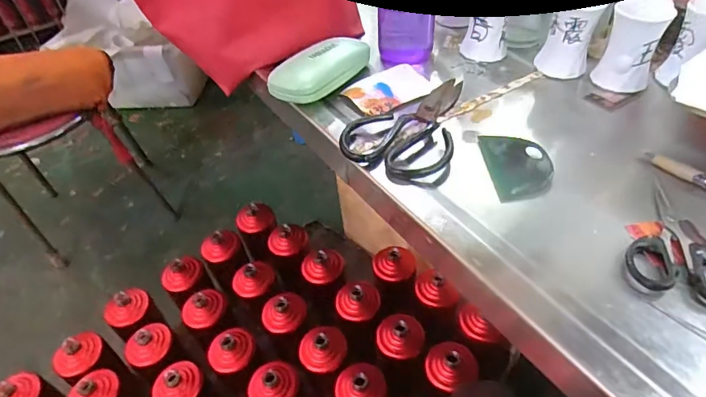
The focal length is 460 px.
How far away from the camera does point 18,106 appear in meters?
1.125

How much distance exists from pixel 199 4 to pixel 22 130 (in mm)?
761

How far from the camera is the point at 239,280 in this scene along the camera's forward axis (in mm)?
871

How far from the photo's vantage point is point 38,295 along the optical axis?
1.179 metres

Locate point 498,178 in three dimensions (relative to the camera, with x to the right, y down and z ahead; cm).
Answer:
(13.3, -1.8, 41.8)

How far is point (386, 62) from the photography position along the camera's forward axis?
1.938ft

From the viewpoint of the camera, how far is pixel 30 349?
1114 mm

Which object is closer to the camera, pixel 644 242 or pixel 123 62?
pixel 644 242

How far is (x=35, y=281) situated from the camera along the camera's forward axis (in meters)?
1.192

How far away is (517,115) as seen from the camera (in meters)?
0.606

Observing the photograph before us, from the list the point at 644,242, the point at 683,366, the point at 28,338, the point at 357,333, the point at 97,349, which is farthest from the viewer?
the point at 28,338

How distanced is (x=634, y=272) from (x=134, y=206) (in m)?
1.322

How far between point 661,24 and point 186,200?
1243 mm

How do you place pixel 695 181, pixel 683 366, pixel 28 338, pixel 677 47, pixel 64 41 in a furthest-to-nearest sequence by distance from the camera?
pixel 64 41
pixel 28 338
pixel 677 47
pixel 695 181
pixel 683 366

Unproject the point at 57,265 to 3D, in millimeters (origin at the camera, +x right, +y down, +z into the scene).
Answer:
(-804, 183, 1241)

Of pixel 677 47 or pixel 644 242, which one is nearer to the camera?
pixel 644 242

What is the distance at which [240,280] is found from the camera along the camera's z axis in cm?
87.1

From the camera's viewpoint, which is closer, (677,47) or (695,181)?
(695,181)

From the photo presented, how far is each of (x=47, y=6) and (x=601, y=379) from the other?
2.708m

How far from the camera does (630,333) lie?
29.8 cm

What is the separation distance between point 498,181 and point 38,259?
4.245 feet

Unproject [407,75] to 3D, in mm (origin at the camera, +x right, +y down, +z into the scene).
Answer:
(65, -148, 545)

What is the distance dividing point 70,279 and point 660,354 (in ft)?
4.368
